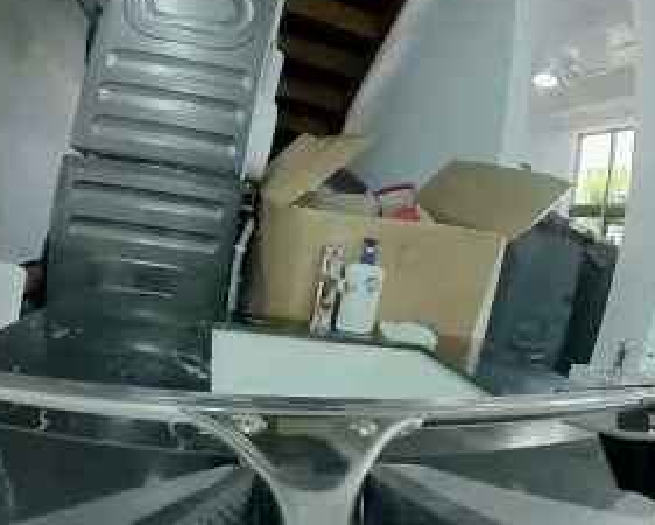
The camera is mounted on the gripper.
Query: distance from point (437, 113) to point (527, 94), in cm? Format: JSON
Result: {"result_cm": 47.6}
Query: How far does the camera sit from point (150, 59), in cm? Format: JSON
Result: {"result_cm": 82.1}
Query: Estimate depth: point (562, 148). Give it in cm. Format: JSON
Result: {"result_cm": 283.2}
Query: For this image, determine the depth of point (437, 113). Give it in cm. Format: JSON
Result: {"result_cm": 158.1}
Query: Report the point-to-point distance between point (562, 148) and point (106, 239). Give it in cm. Format: JSON
Result: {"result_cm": 349.7}
Query: Camera distance of point (527, 94), in cm? Format: JSON
Result: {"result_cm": 116.9}
